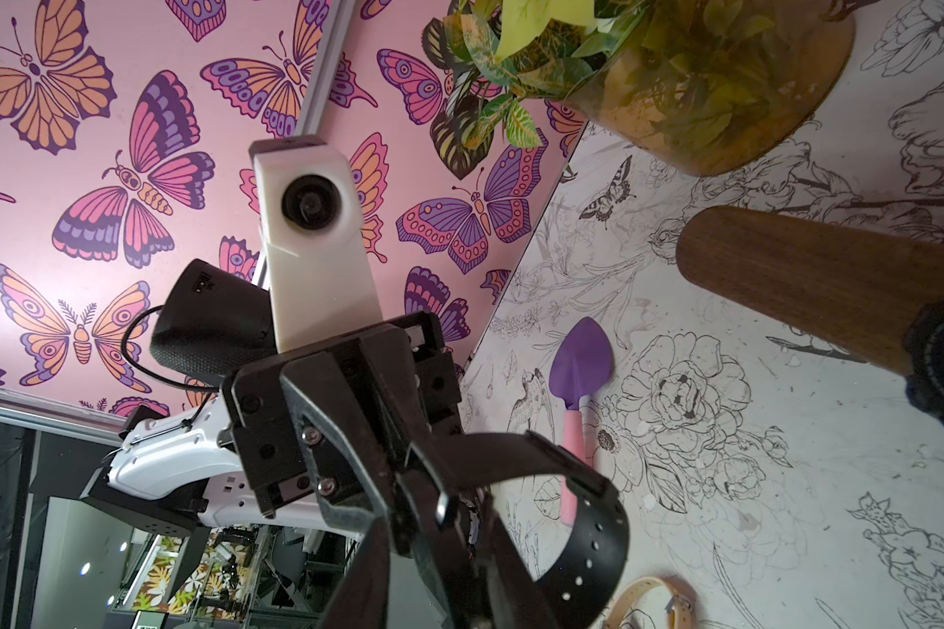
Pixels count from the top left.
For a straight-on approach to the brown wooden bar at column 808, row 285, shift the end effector eighteen centimetres right and two centimetres up.
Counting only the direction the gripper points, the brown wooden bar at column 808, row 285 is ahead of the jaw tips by eleven centimetres.
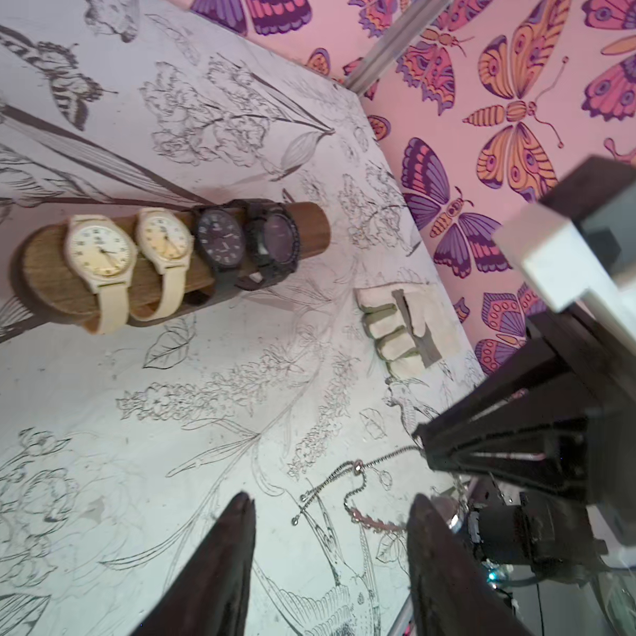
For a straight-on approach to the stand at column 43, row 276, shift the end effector fourteen centimetres left and two centimetres up.
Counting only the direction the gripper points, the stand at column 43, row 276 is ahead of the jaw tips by ten centimetres.
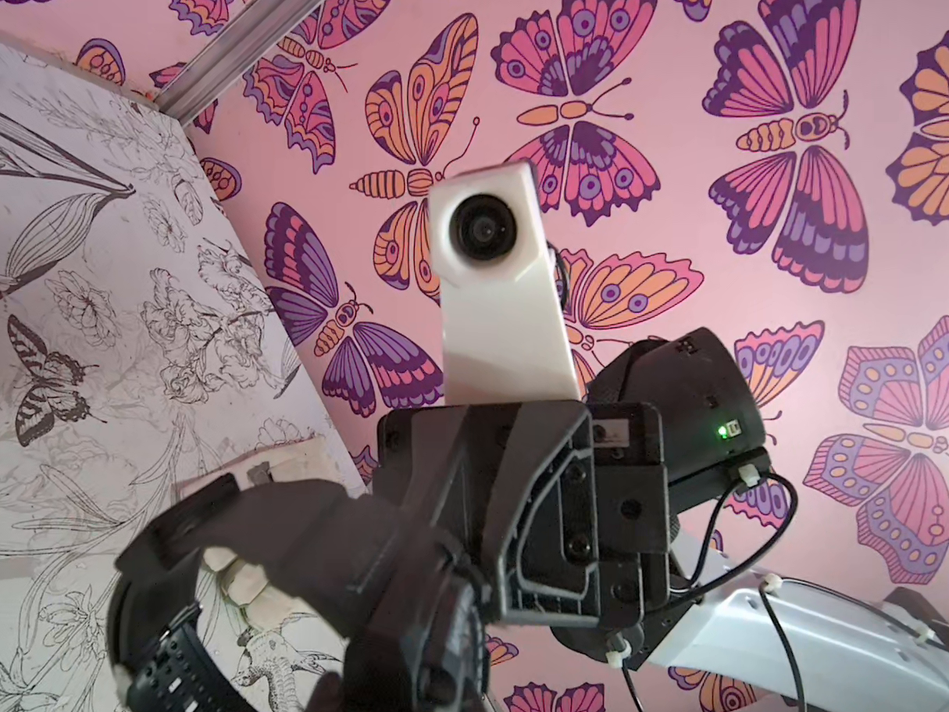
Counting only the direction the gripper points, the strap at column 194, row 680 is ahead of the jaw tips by two centimetres.
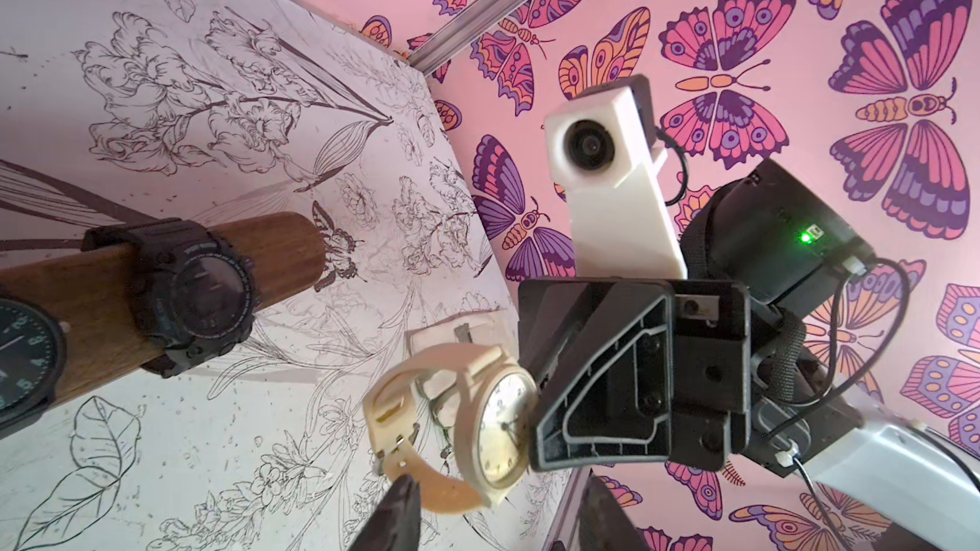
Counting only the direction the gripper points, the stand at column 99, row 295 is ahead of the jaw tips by eight centimetres.
